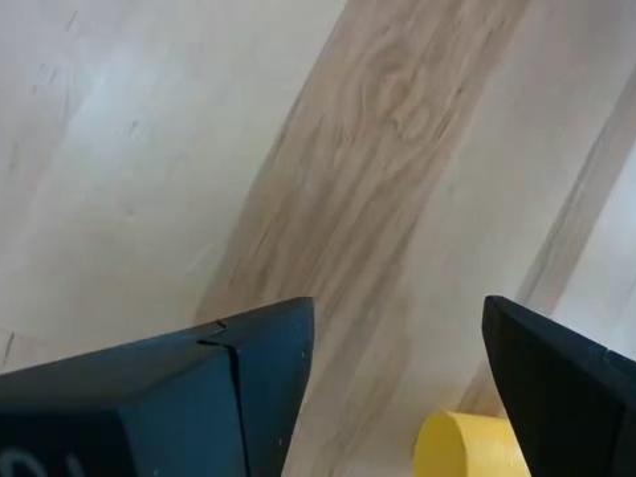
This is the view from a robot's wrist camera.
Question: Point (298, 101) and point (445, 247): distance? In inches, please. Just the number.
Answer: 2.4

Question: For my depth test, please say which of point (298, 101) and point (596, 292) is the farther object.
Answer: point (596, 292)

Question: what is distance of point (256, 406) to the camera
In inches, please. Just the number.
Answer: 2.7

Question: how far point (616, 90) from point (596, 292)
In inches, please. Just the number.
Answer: 2.7

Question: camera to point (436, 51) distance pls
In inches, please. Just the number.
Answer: 4.7

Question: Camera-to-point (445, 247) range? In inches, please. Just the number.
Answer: 5.0

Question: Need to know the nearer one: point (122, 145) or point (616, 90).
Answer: point (122, 145)

